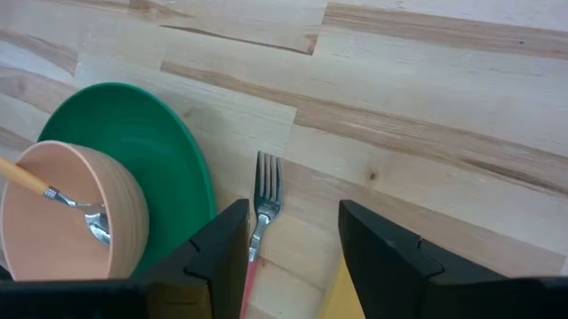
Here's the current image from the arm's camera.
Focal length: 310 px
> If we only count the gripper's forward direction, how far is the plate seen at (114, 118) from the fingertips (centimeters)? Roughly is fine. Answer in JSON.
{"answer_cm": 22}
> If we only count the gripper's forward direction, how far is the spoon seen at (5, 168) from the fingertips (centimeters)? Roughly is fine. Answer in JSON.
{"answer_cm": 16}
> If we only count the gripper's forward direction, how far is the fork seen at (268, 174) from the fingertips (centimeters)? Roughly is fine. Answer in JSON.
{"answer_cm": 15}
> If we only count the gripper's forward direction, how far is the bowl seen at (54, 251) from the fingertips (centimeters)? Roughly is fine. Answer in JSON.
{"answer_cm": 17}
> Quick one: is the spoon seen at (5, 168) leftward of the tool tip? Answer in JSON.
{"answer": true}
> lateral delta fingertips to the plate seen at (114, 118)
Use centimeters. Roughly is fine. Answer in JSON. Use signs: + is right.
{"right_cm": -18}
